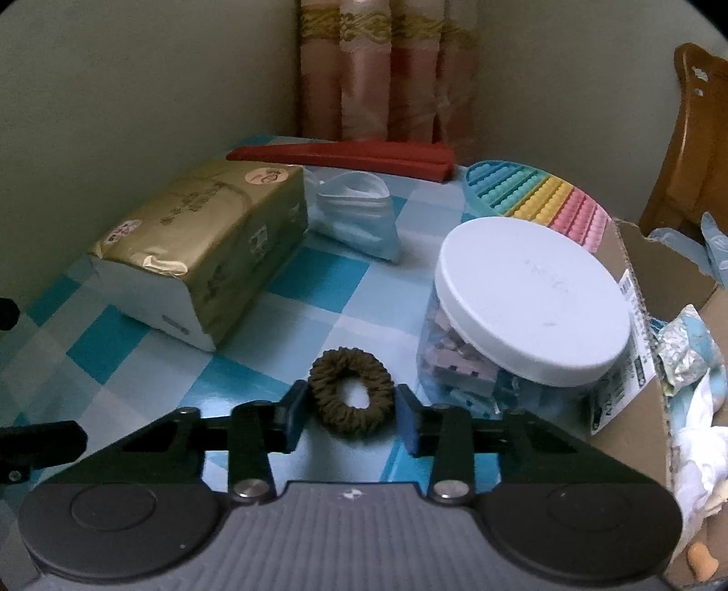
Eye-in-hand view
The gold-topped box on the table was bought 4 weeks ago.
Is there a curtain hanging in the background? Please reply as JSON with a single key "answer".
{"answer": "yes"}

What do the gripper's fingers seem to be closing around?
They are on either side of a brown, bumpy ring that looks like a hair scrunchie.

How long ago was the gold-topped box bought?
4 weeks ago

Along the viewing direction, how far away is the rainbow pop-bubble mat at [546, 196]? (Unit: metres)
0.337 m

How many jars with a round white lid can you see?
There is one jar with a round white lid.

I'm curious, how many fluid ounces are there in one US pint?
There are 16 US fluid ounces in one US pint.

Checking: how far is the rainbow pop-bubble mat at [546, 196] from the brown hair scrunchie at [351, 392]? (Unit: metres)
0.338 m

